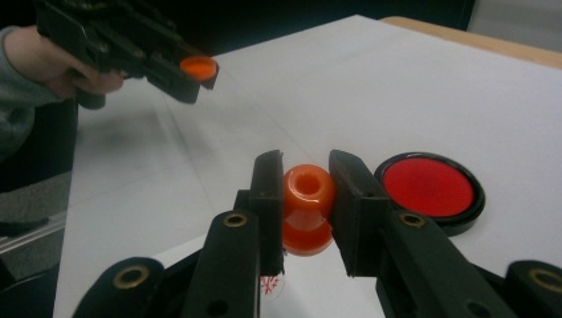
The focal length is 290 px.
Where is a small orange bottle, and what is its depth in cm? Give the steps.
Location: (309, 188)
Opposite edges: (307, 255), (310, 165)
Apparent size = sqrt((310 - 307)^2 + (255 - 165)^2) = 90 px
Real size ≈ 2.9 cm
Distance = focal length * real size / apparent size = 290 * 2.9 / 90 = 9.3 cm
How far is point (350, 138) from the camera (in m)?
0.265
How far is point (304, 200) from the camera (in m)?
0.081
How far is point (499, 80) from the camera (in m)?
0.311
